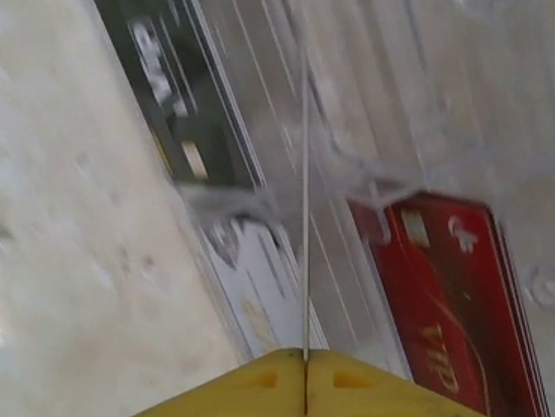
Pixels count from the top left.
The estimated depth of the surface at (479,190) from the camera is 0.264 m.
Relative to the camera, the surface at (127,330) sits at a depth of 0.239 m.
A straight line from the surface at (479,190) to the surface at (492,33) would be 0.069 m long.
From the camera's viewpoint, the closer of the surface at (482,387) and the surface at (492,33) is the surface at (482,387).
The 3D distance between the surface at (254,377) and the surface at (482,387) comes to 0.132 m.
